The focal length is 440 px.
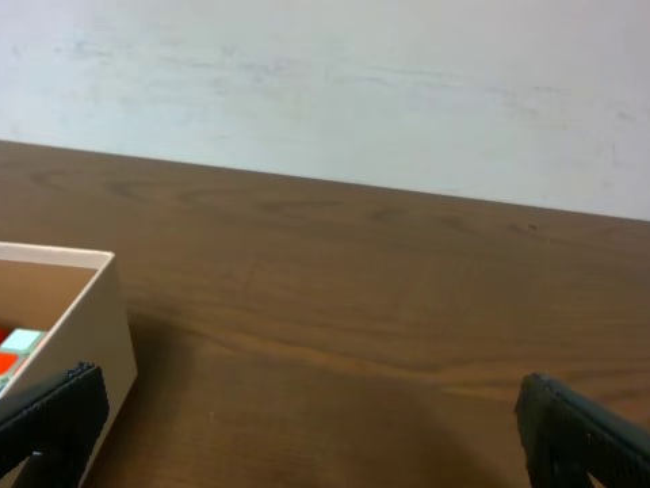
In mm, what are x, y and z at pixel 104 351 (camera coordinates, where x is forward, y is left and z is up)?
(243, 125, -61)

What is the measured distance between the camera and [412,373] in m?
0.33

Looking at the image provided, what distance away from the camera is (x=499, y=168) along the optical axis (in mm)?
563

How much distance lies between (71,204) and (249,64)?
270mm

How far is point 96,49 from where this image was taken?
0.56m

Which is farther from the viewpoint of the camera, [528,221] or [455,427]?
[528,221]

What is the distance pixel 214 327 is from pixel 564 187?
1.532 ft

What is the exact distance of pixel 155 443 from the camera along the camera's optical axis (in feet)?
0.84

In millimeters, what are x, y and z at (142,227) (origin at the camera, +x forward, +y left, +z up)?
(464, 196, 18)

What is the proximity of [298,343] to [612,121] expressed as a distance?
45.2cm

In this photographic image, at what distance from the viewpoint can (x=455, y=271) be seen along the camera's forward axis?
17.55 inches

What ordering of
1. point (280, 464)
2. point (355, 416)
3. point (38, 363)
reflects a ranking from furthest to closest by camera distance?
1. point (355, 416)
2. point (280, 464)
3. point (38, 363)

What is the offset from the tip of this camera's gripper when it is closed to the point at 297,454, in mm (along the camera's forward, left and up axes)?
(167, 13, -92)

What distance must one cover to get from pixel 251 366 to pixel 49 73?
530 mm

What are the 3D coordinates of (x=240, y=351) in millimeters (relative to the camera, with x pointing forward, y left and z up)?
(328, 64, -81)

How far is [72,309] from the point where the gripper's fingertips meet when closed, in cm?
16.2

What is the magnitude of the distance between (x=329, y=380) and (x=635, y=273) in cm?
36.8

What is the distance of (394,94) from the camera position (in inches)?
20.96

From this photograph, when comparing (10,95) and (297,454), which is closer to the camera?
(297,454)

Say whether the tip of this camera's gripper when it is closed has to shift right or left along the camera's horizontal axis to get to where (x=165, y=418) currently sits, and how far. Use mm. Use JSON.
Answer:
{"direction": "left", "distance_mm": 97}

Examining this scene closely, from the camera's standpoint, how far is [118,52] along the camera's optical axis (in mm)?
554

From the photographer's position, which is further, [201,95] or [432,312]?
[201,95]

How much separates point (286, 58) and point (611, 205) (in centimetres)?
44.8

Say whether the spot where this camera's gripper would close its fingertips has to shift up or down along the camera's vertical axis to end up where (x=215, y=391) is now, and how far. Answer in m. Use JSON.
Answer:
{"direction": "down", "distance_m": 0.065}

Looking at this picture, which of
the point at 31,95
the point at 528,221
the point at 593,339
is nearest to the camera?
the point at 593,339

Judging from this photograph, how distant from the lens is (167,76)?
561 millimetres

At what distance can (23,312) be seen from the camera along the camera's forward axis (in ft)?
0.87
